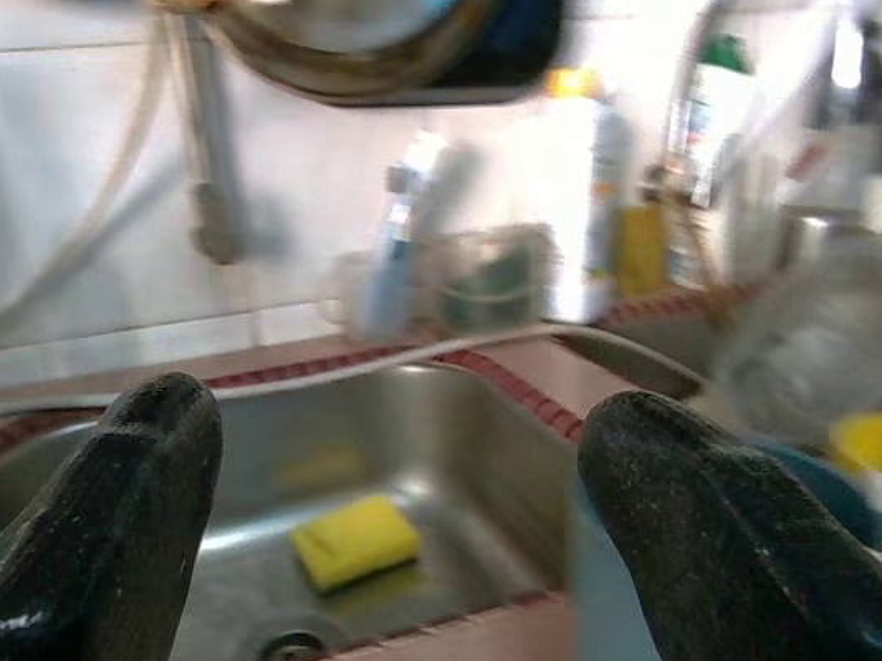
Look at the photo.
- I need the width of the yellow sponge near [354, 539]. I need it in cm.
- My estimate is 6.7 cm.
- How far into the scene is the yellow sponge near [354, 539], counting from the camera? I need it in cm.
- Somewhere near 55.7 cm.
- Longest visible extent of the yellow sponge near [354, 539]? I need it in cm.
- Around 9.9 cm, longest side.
